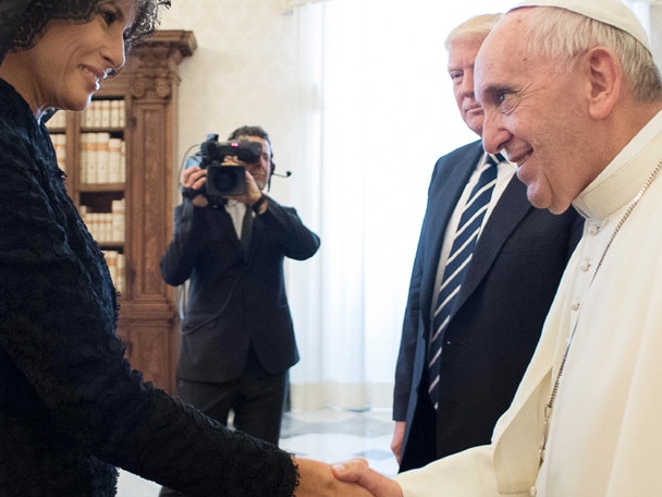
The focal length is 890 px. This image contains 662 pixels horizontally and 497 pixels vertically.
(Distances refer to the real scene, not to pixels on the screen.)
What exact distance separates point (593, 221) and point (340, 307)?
554cm

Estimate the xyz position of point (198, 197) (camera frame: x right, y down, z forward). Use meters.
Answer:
(-0.48, -0.18, 3.27)

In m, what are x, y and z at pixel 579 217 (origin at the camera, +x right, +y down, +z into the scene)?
(0.59, -0.07, 2.12)

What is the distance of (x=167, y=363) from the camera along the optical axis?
6.58m

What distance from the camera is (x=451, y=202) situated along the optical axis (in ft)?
7.98

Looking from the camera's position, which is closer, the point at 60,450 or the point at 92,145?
the point at 60,450

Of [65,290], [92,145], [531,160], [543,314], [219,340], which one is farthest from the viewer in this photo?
[92,145]

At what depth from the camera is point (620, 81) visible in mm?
1388

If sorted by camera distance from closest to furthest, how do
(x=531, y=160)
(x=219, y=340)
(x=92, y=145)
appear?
1. (x=531, y=160)
2. (x=219, y=340)
3. (x=92, y=145)

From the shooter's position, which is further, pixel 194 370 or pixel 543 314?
pixel 194 370

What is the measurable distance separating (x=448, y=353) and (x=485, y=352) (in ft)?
0.32

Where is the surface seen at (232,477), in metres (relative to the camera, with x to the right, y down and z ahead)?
(-0.14, 0.32, 1.22)

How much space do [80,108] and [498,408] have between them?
124 cm

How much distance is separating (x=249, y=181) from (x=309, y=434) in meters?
3.16

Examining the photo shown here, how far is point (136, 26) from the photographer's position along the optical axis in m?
1.46

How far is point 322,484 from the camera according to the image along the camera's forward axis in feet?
4.94

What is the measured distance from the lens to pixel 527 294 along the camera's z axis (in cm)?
215

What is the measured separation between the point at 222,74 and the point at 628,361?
628 cm

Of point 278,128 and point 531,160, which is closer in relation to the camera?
point 531,160

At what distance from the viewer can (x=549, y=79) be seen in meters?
1.41

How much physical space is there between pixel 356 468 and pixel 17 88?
87 cm

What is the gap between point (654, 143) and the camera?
4.49ft

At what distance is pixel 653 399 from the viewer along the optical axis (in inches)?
45.1
